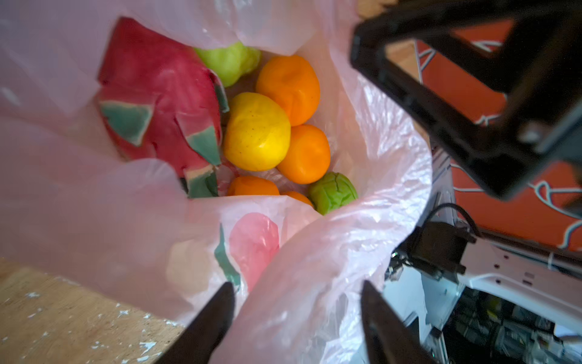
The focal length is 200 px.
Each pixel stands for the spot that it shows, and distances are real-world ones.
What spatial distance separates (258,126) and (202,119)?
0.049m

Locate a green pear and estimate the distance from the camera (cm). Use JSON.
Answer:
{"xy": [230, 63], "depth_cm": 18.5}

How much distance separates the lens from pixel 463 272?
0.328 m

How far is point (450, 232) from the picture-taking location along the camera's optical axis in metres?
0.369

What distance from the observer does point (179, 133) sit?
157 mm

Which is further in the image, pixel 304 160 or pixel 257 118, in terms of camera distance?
pixel 304 160

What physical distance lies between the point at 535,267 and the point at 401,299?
28.6 centimetres

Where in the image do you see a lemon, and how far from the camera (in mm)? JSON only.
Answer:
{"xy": [256, 132], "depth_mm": 190}

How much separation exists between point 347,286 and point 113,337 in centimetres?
25.4

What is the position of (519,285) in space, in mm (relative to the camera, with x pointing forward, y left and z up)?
(291, -323, -146)

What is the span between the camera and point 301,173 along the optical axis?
248mm

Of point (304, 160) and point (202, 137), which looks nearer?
point (202, 137)

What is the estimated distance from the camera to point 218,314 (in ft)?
0.244

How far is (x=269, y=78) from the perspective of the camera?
0.721 ft

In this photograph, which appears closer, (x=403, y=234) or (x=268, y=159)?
(x=403, y=234)

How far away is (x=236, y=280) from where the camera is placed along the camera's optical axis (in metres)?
0.155

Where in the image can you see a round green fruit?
[332, 192]

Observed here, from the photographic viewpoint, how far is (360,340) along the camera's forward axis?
69mm

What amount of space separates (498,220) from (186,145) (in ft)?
2.616

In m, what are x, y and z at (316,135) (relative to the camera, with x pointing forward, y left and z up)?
(0.251, -0.029, 0.048)

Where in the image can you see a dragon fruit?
[157, 103]
